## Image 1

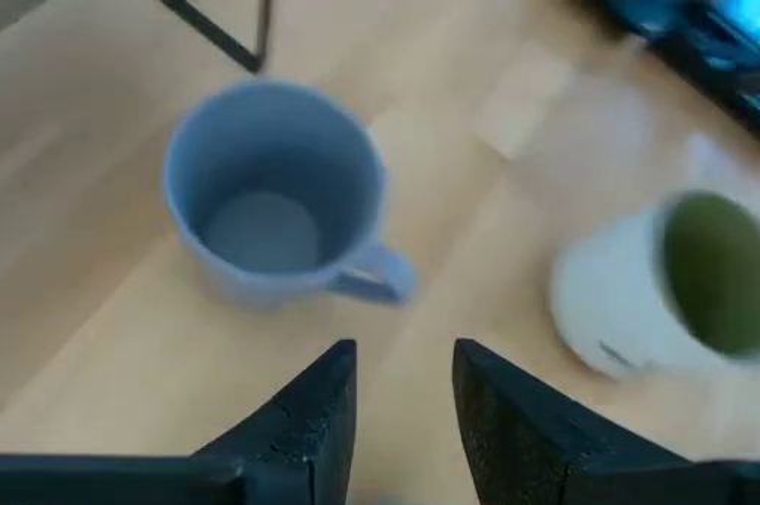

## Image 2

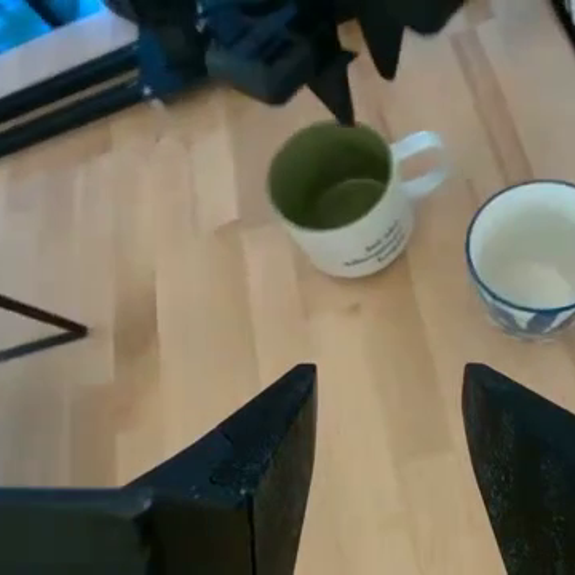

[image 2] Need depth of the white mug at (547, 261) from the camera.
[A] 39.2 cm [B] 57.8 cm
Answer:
A
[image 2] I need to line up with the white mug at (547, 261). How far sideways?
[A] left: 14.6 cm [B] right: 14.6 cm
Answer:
B
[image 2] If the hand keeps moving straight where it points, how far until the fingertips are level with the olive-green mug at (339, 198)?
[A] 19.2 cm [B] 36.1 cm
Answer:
B
